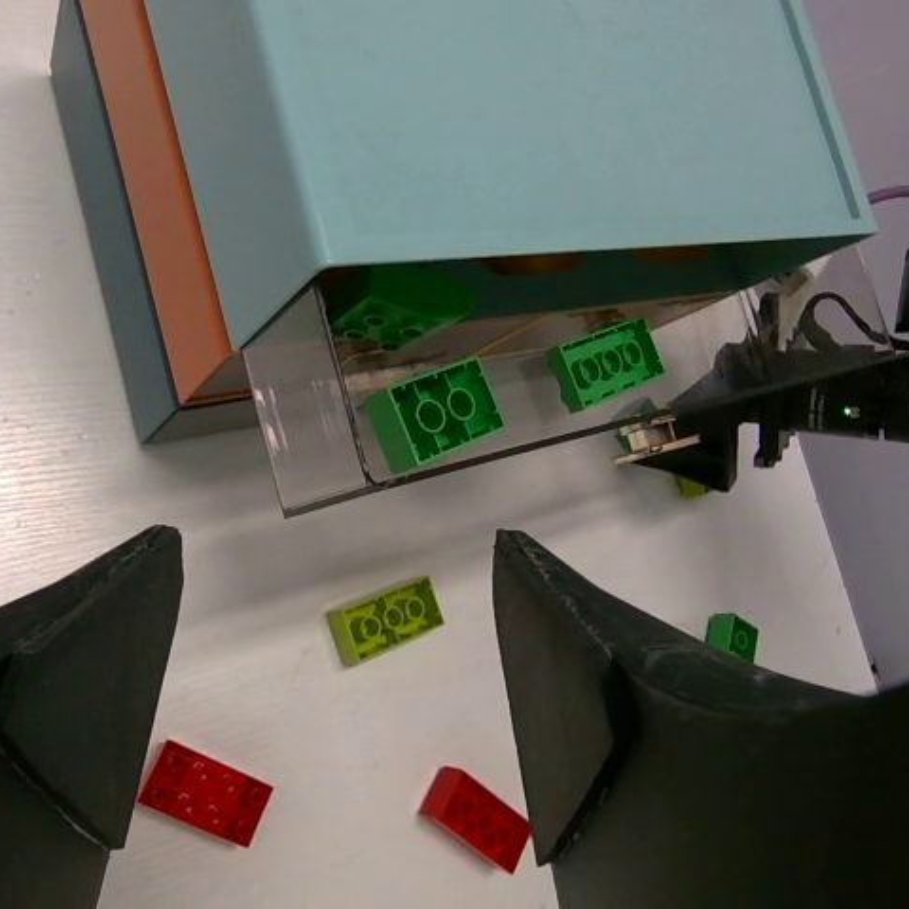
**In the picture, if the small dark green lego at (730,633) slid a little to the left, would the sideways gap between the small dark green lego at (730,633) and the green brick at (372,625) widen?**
no

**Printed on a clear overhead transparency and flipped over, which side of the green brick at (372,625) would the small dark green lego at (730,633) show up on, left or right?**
left

